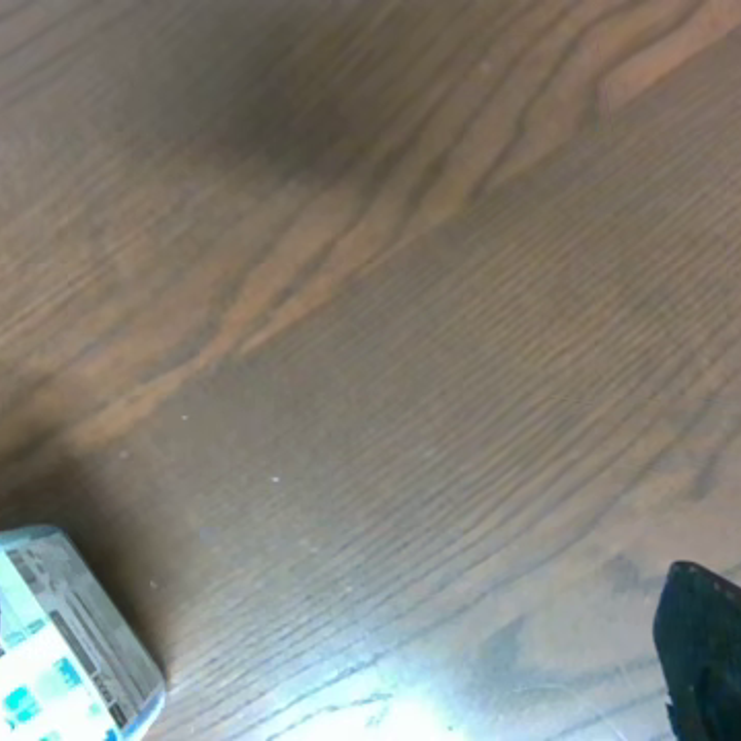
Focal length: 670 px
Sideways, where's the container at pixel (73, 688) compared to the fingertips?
10.5 centimeters to the left
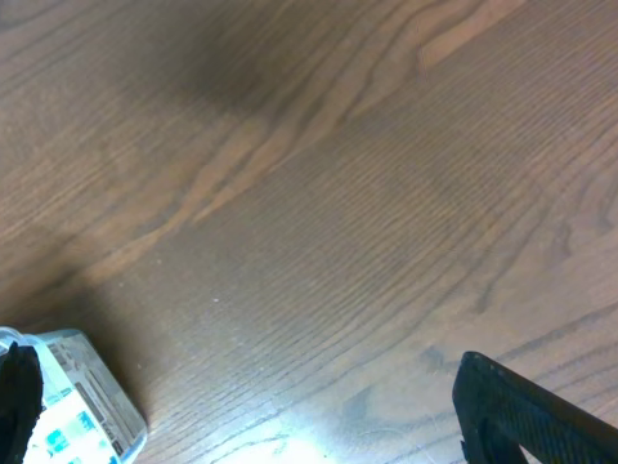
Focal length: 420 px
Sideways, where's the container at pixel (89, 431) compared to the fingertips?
10.5 centimeters to the left
